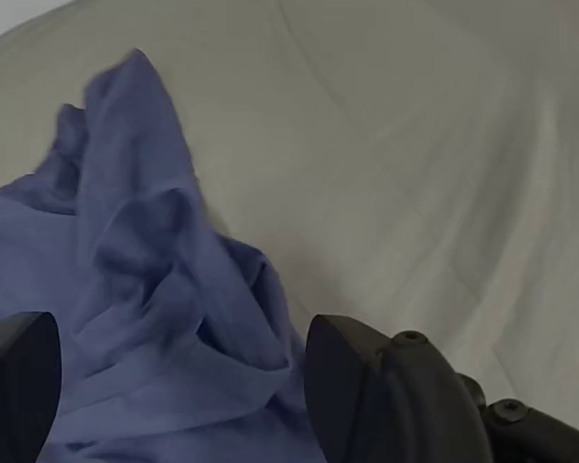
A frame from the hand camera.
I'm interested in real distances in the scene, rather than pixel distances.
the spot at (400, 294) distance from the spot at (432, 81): 199 millimeters
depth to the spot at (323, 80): 357 millimeters
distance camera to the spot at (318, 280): 253 millimeters
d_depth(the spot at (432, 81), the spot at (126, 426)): 138 millimeters
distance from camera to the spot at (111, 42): 494 millimeters
